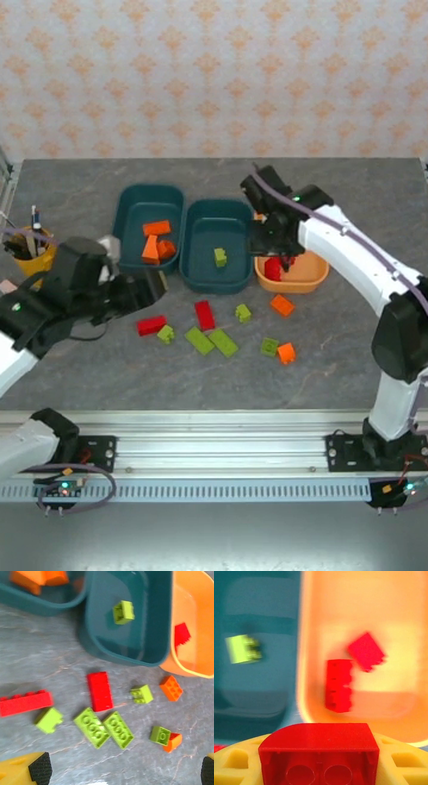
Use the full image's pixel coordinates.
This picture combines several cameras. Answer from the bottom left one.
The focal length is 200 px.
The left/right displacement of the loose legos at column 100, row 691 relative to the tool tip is 4.3 cm left.
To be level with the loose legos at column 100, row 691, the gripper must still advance 21.9 cm.
